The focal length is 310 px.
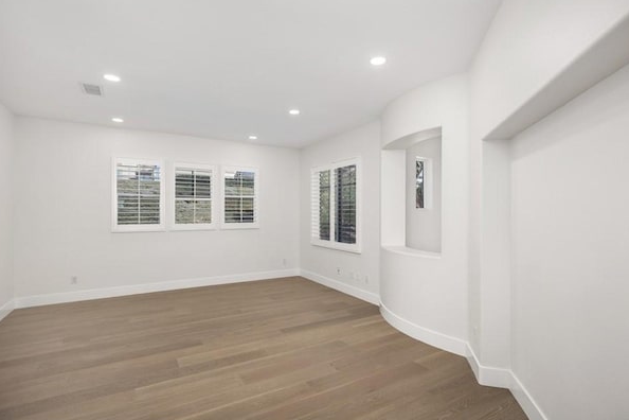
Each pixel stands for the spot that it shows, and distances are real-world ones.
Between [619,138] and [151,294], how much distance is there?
19.3 feet

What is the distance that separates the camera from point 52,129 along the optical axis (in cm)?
469

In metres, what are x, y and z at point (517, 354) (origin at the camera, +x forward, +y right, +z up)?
(2.27, 1.51, -1.07)

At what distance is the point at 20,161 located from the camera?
14.8 ft

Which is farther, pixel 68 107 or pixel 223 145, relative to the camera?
pixel 223 145

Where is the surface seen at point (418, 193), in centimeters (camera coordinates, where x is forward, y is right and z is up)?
(411, 139, 22)

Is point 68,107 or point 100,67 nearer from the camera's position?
point 100,67

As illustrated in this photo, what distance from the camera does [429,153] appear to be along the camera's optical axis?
4.02 meters

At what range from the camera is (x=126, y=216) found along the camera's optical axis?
5.18 m

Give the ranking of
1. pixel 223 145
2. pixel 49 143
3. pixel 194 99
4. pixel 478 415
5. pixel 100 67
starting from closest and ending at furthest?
pixel 478 415, pixel 100 67, pixel 194 99, pixel 49 143, pixel 223 145

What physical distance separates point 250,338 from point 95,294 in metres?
3.17

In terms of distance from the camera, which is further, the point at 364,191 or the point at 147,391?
the point at 364,191

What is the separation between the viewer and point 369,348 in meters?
3.10

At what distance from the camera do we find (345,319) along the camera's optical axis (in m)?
3.95

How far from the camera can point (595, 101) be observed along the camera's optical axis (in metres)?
1.47

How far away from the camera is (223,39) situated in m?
2.48

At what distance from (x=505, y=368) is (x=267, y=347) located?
83.7 inches

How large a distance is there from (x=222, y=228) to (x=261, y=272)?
1193 mm

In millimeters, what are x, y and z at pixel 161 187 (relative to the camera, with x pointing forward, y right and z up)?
(5438, -2661, 395)

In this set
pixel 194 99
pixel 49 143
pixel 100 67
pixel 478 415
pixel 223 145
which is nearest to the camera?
pixel 478 415

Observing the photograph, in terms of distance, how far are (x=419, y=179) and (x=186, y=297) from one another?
402cm

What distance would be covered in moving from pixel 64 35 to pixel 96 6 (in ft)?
1.93

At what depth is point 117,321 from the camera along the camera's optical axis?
12.9 ft
